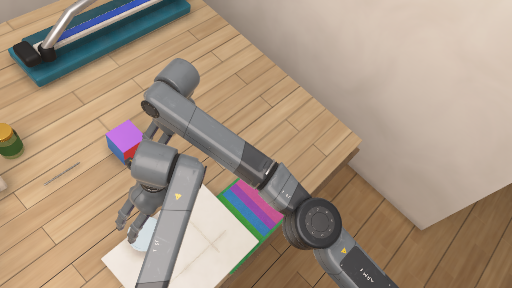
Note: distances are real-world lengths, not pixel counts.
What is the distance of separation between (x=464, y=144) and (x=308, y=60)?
94.8cm

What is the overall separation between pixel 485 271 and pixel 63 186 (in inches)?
95.49

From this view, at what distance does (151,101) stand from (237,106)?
0.883 meters

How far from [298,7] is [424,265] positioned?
5.522 feet

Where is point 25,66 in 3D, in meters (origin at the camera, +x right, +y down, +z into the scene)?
(-0.884, -0.297, 1.473)

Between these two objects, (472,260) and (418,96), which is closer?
(418,96)

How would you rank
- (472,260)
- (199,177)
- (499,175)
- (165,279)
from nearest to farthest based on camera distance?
(165,279), (199,177), (499,175), (472,260)

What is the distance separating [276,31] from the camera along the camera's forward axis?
91.04 inches

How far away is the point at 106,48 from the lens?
161.2cm

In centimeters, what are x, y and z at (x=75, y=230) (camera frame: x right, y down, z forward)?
(-59.4, 28.5, 126.4)

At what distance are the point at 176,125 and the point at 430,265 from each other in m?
2.090

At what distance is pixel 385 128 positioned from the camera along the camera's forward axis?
215.2 centimetres

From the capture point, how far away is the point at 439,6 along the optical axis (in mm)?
1582

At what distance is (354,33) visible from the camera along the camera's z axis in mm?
1939

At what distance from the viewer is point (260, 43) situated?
8.114 ft

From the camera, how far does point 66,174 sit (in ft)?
4.429

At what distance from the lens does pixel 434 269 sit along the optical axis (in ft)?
7.582

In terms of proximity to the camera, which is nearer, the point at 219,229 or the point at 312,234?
the point at 312,234

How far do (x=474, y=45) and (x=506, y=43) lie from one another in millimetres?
115

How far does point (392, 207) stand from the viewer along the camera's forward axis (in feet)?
8.084

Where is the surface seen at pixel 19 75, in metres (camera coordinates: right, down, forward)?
(-0.926, -0.268, 1.503)

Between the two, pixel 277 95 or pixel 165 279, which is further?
pixel 277 95

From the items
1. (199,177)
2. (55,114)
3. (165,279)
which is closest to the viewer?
(165,279)
